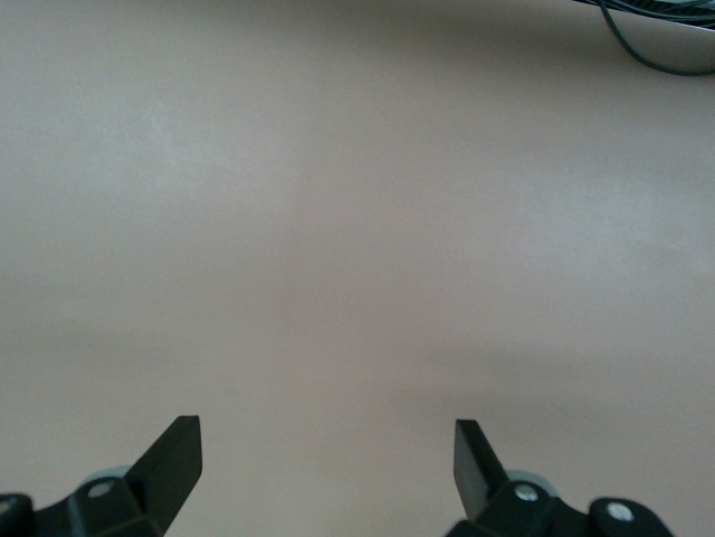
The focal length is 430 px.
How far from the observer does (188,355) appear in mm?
584

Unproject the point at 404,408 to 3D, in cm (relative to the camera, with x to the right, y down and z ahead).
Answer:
(6.2, 19.2, 59.9)

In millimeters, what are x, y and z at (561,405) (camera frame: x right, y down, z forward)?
(283, 190, 605)

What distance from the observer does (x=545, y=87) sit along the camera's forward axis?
566mm

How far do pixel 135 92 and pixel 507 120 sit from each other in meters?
0.485

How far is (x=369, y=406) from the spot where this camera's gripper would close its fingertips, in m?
0.453

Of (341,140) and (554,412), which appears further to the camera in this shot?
(554,412)

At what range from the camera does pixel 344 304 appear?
584 millimetres

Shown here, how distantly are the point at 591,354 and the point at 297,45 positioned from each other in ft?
1.884

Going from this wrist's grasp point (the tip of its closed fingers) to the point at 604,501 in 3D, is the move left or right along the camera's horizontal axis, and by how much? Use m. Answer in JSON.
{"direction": "right", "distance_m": 0.068}

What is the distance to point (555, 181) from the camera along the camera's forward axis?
0.578 m

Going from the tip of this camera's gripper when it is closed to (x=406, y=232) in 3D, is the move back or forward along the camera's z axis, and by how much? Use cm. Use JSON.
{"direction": "forward", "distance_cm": 41.4}

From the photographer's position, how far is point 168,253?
571mm

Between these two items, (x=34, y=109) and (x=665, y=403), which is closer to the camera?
(x=34, y=109)

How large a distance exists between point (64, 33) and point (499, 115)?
0.568m

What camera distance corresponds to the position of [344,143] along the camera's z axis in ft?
1.855

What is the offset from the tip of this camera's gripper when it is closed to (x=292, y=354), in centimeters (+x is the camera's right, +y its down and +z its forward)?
(-8.2, 5.4, 42.4)

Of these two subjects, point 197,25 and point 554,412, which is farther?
point 554,412

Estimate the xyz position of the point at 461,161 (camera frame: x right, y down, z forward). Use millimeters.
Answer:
(134, -144, 572)

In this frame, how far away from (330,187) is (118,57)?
315mm

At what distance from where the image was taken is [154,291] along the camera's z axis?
1.886 ft

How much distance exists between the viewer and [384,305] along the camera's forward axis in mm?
586

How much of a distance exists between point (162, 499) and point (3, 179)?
62.4 cm

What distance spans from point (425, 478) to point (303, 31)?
0.624m

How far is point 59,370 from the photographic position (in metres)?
0.581
